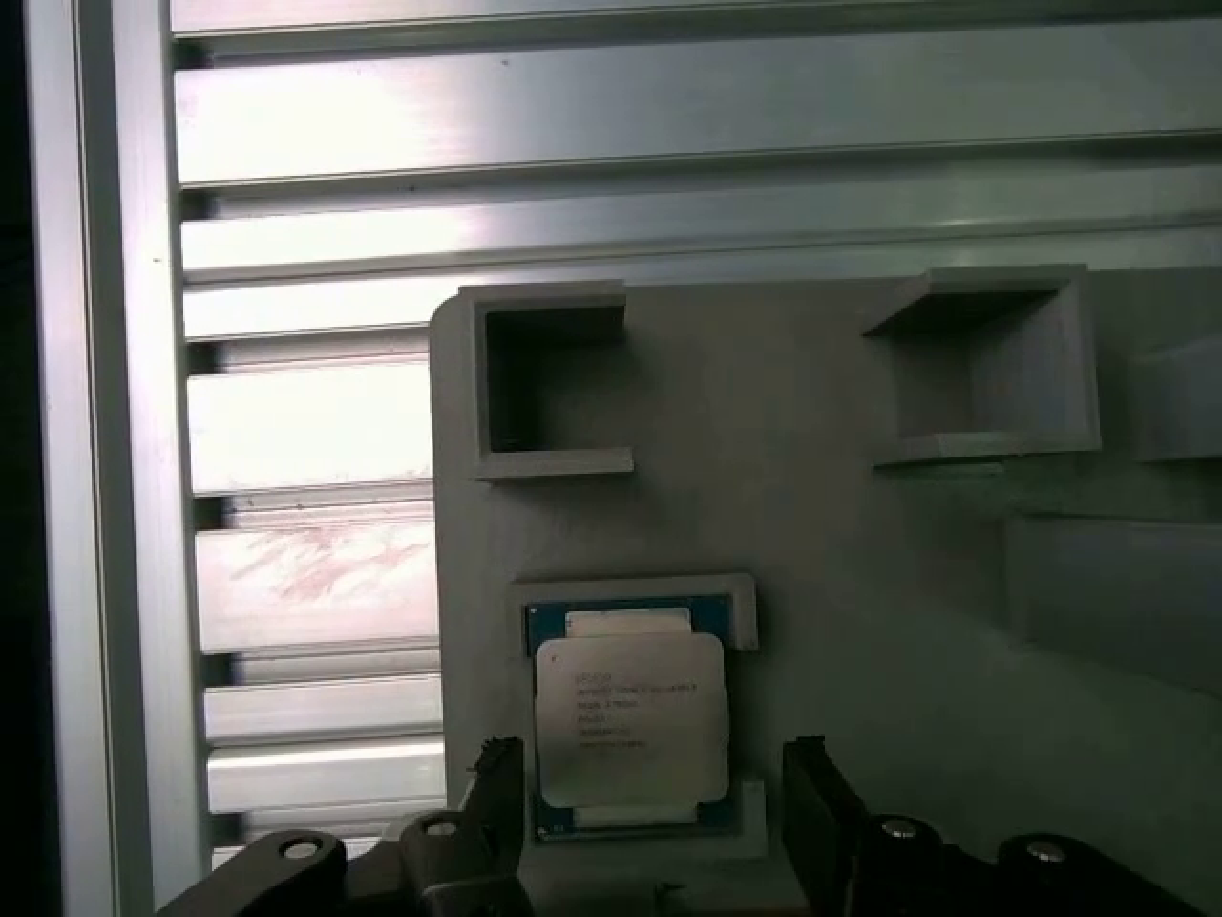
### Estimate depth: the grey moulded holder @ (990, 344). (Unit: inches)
I'd estimate 7.0 inches.

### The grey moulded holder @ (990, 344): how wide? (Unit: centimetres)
I'd say 4.7 centimetres.

